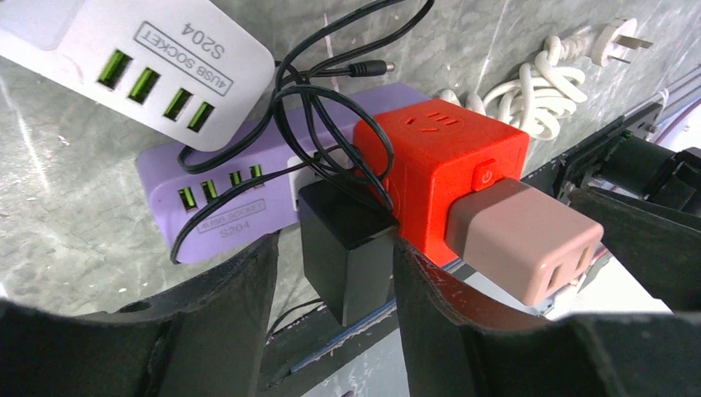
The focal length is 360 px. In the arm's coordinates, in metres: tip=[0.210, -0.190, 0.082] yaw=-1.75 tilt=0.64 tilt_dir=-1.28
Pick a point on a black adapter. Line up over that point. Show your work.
Black adapter: pixel (349, 231)
Going straight down, the gripper lands at: (316, 221)
Gap right in the picture: about 0.010 m
Gap up in the picture: about -0.001 m
Picture right, in the arm's axes = (cos(yaw), sin(yaw)) = (cos(-1.75), sin(-1.75)) = (-0.178, -0.984)
Picture up, in the arm's axes = (-sin(yaw), cos(yaw)) = (0.984, -0.178)
Move = gap right * picture right + gap up * picture up = 0.010 * (-0.178, -0.984) + (-0.001) * (0.984, -0.178) = (-0.003, -0.010) m
New position = tip + move = (0.210, -0.190) + (-0.003, -0.010) = (0.207, -0.200) m
Distance to move = sqrt((-0.003)^2 + (-0.010)^2) = 0.010 m
Lined up before the move (within 0.02 m)? 0.010 < 0.02, so yes
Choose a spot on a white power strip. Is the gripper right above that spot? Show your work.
White power strip: pixel (159, 58)
Going straight down, the gripper lands at: (316, 221)
Gap right in the picture: about -0.042 m
Gap up in the picture: about 0.071 m
Picture right, in the arm's axes = (cos(yaw), sin(yaw)) = (cos(-1.75), sin(-1.75)) = (-0.178, -0.984)
Picture up, in the arm's axes = (-sin(yaw), cos(yaw)) = (0.984, -0.178)
Move = gap right * picture right + gap up * picture up = -0.042 * (-0.178, -0.984) + 0.071 * (0.984, -0.178) = (0.077, 0.029) m
New position = tip + move = (0.210, -0.190) + (0.077, 0.029) = (0.287, -0.161) m
Distance to move = sqrt(0.077^2 + 0.029^2) = 0.082 m
Lined up (within 0.02 m)? 0.082 >= 0.02, so no
